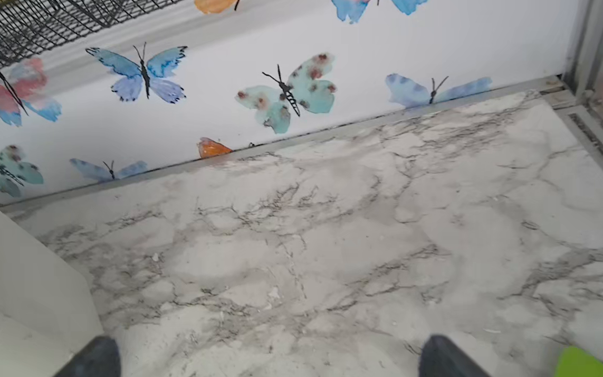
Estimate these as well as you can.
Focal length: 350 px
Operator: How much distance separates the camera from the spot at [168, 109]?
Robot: 528mm
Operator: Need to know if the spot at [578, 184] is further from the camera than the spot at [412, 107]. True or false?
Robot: false
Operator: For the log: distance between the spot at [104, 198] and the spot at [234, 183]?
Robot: 242mm
